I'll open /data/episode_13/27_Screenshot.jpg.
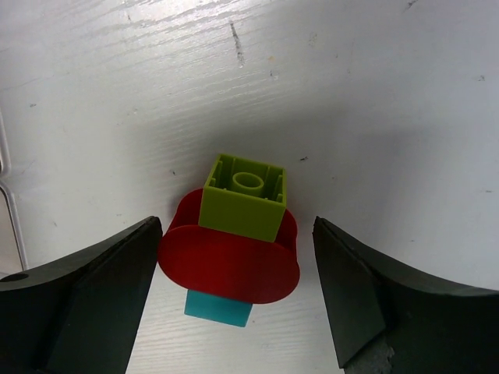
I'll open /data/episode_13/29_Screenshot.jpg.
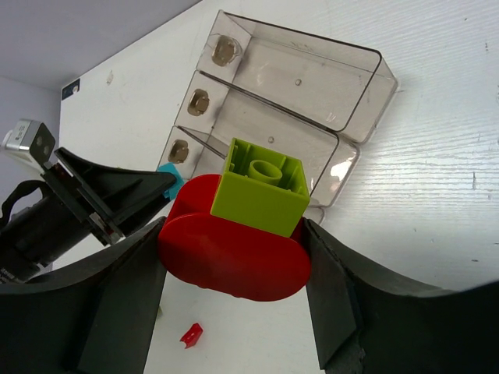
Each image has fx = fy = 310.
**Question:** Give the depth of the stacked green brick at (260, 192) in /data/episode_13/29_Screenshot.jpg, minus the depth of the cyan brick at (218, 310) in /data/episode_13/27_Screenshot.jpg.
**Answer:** -4.2 cm

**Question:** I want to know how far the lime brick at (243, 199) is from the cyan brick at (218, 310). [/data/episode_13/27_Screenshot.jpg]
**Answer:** 6.5 cm

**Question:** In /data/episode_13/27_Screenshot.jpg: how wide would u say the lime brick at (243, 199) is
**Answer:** 3.1 cm

